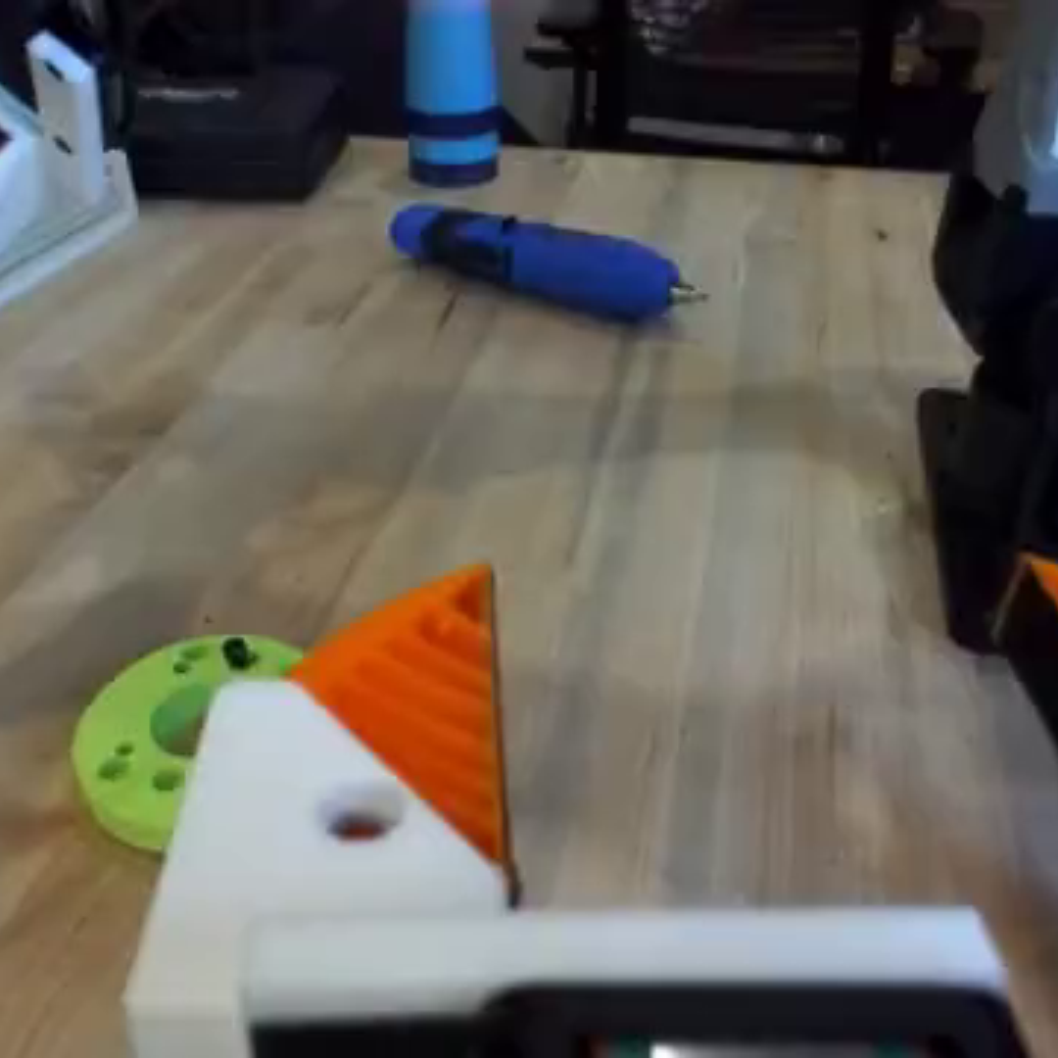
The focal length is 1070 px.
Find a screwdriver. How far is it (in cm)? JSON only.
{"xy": [595, 274], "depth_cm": 63.9}
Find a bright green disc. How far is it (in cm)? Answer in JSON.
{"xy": [139, 730], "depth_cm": 36.0}
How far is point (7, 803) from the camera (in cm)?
36.0
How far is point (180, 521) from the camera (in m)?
0.492
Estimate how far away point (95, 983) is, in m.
0.308
